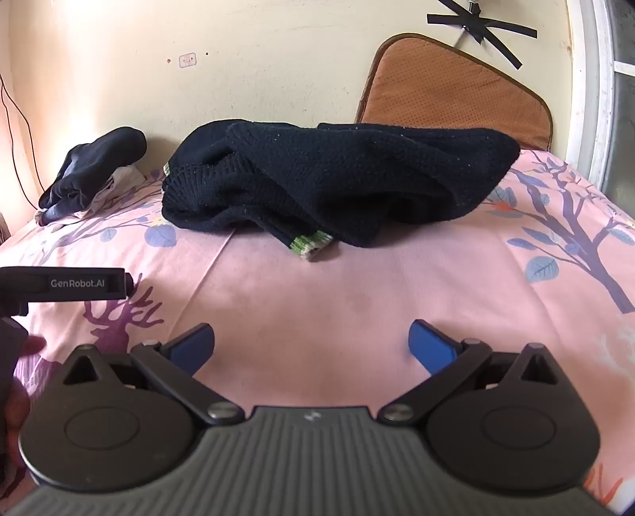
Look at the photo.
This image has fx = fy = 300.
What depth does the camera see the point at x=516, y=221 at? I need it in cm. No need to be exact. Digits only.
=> 21
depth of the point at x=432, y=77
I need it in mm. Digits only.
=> 378
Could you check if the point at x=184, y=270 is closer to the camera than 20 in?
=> Yep
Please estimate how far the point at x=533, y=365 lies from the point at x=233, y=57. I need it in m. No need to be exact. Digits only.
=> 0.52
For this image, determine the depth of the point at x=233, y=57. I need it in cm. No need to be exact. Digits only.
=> 39
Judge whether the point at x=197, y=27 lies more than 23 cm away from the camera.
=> Yep
